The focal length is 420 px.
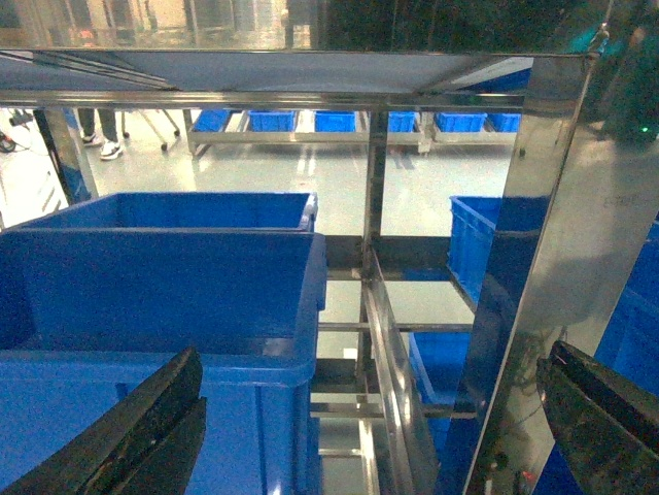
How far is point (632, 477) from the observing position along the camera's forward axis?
0.08m

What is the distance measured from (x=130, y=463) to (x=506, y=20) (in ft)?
0.45

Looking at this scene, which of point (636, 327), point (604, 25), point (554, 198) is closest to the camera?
point (604, 25)

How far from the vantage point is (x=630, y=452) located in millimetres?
75

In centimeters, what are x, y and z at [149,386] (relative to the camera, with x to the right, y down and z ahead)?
(-3.7, 2.5, 8.2)

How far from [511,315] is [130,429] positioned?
0.12 m

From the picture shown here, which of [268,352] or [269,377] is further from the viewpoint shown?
[268,352]

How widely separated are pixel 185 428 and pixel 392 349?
0.59 meters

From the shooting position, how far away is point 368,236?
952 millimetres

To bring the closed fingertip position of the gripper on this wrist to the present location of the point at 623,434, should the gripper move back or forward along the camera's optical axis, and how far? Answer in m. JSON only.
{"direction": "back", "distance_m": 0.024}

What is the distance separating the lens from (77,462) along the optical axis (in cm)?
6.4

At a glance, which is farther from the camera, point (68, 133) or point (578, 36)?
point (68, 133)

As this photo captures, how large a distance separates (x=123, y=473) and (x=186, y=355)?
27 mm

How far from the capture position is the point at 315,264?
0.49 metres

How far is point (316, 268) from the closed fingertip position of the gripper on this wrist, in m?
0.38

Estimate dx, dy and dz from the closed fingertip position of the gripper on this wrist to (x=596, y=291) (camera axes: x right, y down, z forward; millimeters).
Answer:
(84, -11, 49)

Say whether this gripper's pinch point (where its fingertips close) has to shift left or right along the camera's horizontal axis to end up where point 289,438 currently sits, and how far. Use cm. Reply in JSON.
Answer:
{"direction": "left", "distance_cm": 4.7}

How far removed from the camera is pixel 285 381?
28.6cm

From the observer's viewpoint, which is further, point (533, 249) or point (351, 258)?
point (351, 258)

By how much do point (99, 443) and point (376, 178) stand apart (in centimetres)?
87.1

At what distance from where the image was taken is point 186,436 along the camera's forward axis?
9.1 cm

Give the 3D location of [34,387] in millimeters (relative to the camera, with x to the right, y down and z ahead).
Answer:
(-214, 91, 290)

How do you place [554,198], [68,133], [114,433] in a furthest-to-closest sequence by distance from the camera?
1. [68,133]
2. [554,198]
3. [114,433]

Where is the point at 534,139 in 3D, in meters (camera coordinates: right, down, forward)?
(0.063, -0.038, 0.134)

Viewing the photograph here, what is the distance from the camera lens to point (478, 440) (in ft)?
0.84

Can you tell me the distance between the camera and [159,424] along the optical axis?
8.0 cm

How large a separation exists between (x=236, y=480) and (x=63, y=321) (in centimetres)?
43.8
